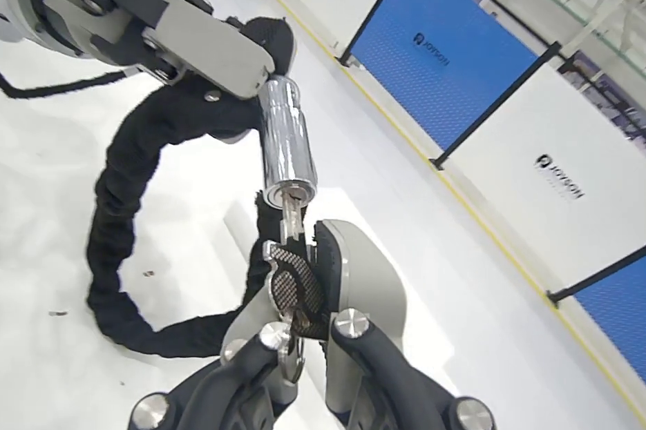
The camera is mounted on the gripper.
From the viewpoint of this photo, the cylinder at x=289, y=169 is 12.4 cm away.
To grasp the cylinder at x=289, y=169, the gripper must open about 1.8 cm.
